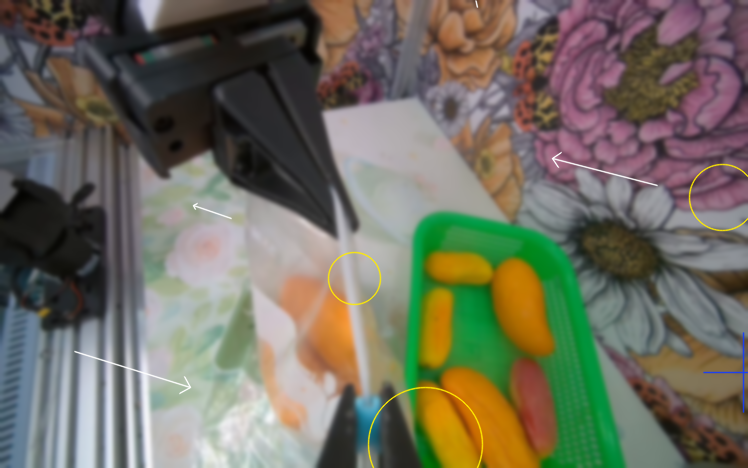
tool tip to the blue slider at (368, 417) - 14 millimeters.
